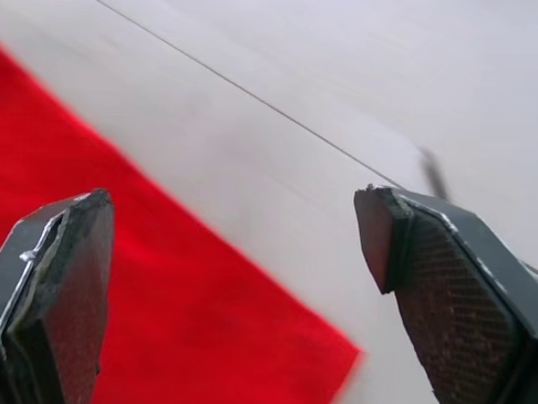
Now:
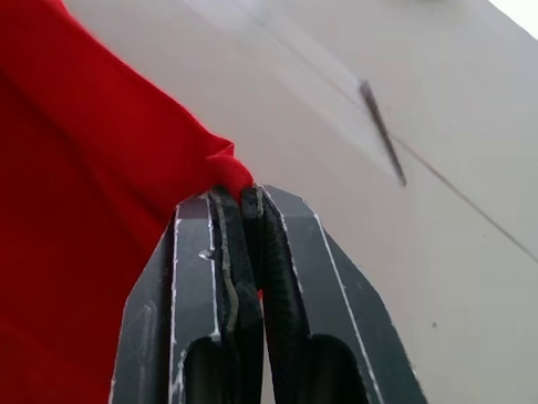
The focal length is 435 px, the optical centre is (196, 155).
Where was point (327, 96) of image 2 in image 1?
hidden
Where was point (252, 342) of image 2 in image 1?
on the gripper
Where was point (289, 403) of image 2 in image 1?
on the gripper
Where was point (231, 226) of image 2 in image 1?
on the gripper
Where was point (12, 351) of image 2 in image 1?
out of view
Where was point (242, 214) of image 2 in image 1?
on the gripper
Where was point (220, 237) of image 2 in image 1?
on the gripper
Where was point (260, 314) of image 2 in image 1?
on the gripper
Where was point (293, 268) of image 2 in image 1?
on the gripper
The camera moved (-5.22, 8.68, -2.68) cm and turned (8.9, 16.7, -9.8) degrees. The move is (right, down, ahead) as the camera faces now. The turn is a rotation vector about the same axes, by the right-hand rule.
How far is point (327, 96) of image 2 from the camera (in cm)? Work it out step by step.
Same point in image 1: hidden, so can't triangulate
Depth ≈ 22.9 cm
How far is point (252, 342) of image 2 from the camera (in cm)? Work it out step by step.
Same point in image 1: it moves with the camera, so can't triangulate
Depth ≈ 6.2 cm
